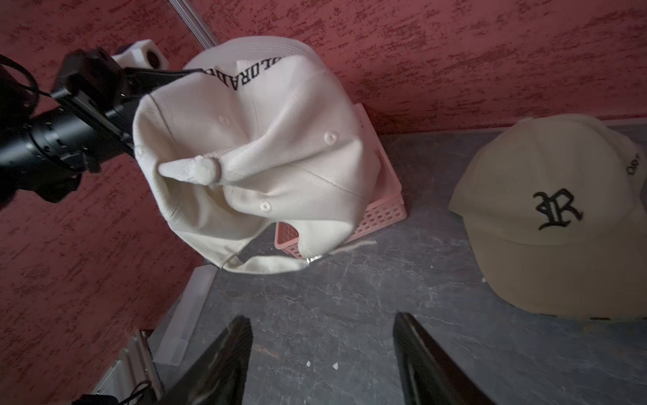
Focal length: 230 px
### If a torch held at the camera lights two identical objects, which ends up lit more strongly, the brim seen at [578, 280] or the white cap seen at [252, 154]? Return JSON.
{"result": "the white cap"}

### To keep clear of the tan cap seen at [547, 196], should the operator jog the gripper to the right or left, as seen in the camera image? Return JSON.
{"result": "left"}

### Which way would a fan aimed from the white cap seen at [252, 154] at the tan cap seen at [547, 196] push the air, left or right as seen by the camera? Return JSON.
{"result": "right"}

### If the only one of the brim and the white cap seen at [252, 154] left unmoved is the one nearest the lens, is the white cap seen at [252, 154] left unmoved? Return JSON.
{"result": "yes"}

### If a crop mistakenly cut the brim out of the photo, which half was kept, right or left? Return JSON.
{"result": "left"}

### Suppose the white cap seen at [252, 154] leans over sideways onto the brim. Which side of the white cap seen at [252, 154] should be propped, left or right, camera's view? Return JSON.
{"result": "right"}

